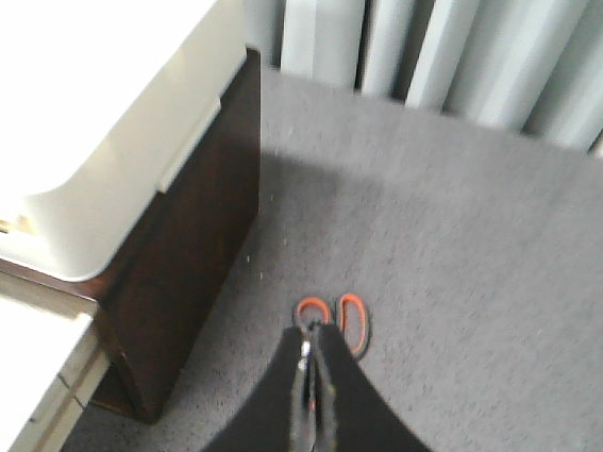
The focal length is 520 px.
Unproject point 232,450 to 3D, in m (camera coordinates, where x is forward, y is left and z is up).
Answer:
(0.069, 0.009, -0.029)

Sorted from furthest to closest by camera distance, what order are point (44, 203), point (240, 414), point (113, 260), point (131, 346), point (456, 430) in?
point (456, 430) → point (131, 346) → point (113, 260) → point (44, 203) → point (240, 414)

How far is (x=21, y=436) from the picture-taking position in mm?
277

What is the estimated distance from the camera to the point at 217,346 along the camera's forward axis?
49.7 centimetres

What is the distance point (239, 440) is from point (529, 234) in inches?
23.71

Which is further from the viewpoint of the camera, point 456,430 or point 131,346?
point 456,430

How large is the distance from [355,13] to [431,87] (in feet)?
0.46

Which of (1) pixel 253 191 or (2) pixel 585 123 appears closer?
(1) pixel 253 191

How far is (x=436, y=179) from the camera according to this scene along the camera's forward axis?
0.65 m

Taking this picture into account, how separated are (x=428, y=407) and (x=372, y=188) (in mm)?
266

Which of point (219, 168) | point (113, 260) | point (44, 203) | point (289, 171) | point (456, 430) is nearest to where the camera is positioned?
point (44, 203)

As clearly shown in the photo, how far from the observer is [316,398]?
0.10 m

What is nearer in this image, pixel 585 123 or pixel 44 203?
pixel 44 203

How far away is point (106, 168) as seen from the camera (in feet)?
0.90

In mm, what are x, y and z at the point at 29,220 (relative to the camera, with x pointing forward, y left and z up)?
(254, 130, 3)

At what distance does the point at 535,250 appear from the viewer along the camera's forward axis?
594 mm

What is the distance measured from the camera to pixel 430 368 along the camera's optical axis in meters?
0.50

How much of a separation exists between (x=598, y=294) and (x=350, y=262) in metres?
0.27

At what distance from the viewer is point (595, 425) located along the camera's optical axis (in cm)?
48.0

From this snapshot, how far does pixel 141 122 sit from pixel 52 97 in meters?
0.05

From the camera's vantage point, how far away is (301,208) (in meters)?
0.61

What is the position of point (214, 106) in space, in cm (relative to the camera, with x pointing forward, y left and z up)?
(38.6, 6.4, 8.8)

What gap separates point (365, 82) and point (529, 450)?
0.50m
